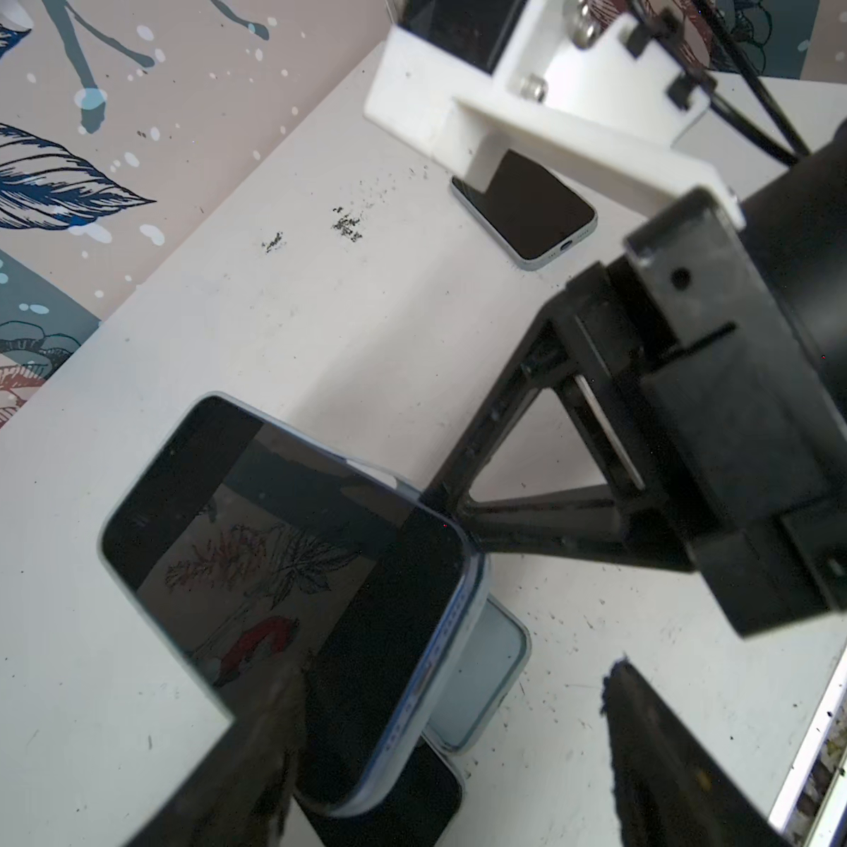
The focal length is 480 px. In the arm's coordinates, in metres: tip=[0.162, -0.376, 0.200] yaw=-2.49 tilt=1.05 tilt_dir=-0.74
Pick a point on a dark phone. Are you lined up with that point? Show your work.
Dark phone: pixel (407, 821)
Going straight down, the gripper lands at: (552, 714)
Offset right in the image ≈ -0.078 m
Offset up in the image ≈ -0.043 m
Image right, in the arm's axes = (cos(yaw), sin(yaw)) = (cos(-2.49), sin(-2.49)) = (-0.795, -0.606)
Image up, in the arm's axes = (-sin(yaw), cos(yaw)) = (0.606, -0.795)
Move = offset right * image right + offset up * image up = -0.078 * (-0.795, -0.606) + (-0.043) * (0.606, -0.795) = (0.036, 0.081) m
New position = tip + move = (0.162, -0.376) + (0.036, 0.081) = (0.198, -0.295) m
Length of the move = sqrt(0.036^2 + 0.081^2) = 0.089 m
Lined up (within 0.02 m)? 0.089 >= 0.02, so no
